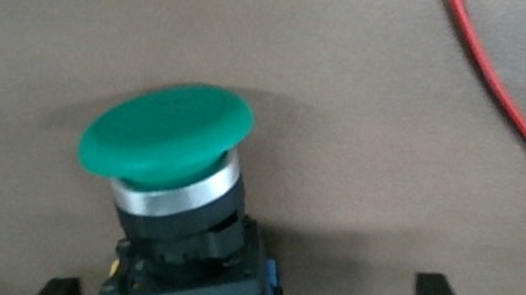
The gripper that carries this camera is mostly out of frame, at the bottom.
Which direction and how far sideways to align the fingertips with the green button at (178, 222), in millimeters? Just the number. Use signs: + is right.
-14
